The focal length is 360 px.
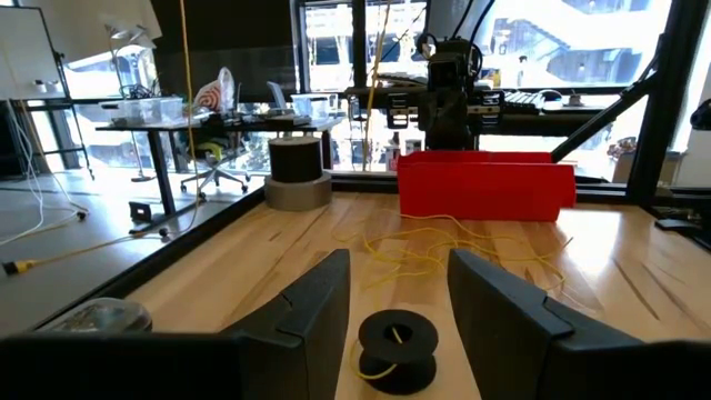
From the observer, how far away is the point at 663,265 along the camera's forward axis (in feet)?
1.587

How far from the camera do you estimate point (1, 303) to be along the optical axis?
184.3cm

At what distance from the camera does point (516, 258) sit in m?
0.519

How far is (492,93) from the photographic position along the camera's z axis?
559 millimetres

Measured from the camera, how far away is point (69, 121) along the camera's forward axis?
3.892 meters

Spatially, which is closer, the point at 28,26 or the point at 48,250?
the point at 48,250

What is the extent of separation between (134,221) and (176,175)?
634 millimetres

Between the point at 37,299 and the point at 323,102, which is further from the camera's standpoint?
the point at 323,102

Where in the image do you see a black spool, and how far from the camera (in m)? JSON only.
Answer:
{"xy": [397, 350], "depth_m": 0.290}

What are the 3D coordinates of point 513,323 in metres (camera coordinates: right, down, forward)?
(0.028, 0.022, 0.065)

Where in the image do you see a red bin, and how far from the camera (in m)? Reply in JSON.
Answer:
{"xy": [482, 186], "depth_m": 0.636}

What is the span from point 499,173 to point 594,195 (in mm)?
269

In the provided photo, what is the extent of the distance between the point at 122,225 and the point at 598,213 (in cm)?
324.2

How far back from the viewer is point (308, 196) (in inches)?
27.68

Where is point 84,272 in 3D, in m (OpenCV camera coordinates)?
(-1.646, 0.416, 2.136)

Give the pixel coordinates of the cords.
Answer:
(434, 259)

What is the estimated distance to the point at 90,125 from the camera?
3.823m

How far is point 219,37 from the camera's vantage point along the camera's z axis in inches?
122.93

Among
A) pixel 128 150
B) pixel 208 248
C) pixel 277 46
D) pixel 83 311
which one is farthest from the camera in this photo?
pixel 128 150

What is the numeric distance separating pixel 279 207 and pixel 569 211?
564 mm
